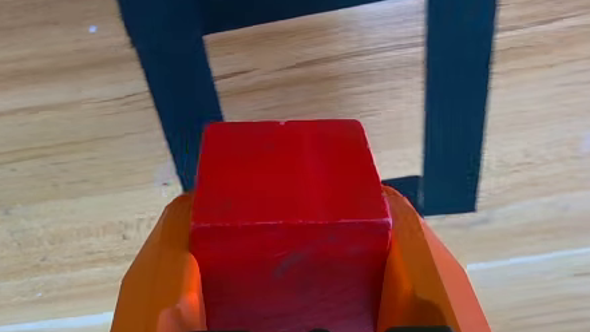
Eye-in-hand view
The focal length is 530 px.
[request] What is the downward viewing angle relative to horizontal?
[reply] 54°
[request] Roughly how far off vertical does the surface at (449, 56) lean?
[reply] 89°
